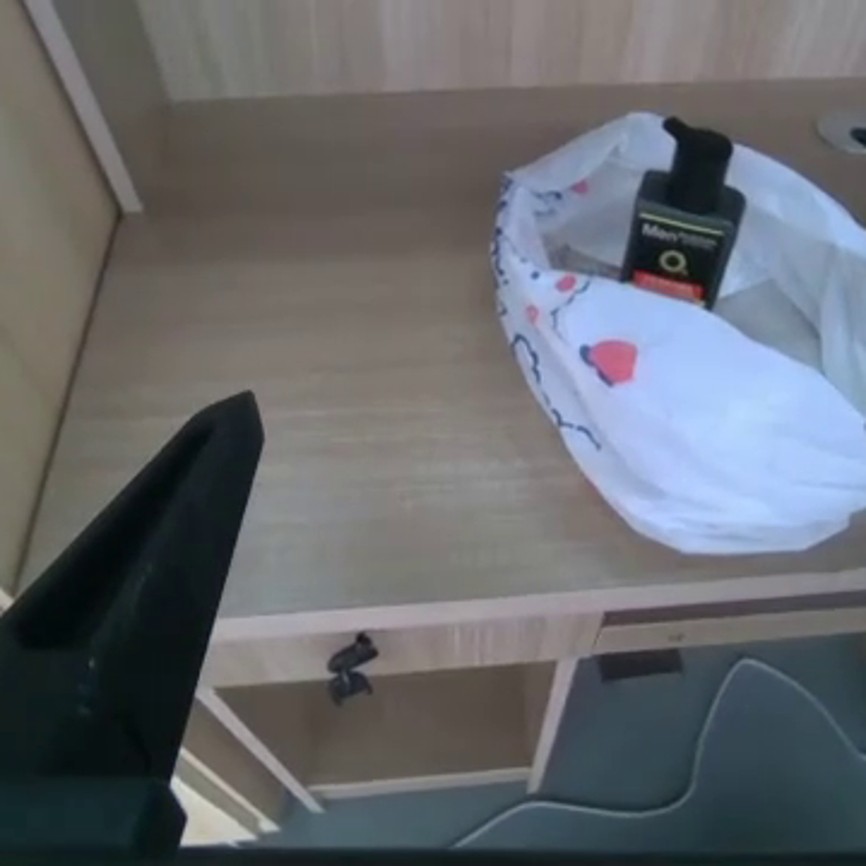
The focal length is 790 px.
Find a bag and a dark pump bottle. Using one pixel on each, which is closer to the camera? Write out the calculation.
Bag: at (710, 429), depth ≈ 37.4 cm
Dark pump bottle: at (689, 208), depth ≈ 44.7 cm
Depths: 37.4 < 44.7
Closer: bag
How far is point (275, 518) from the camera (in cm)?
44.2
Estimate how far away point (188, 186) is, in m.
0.599
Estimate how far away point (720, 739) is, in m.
1.065
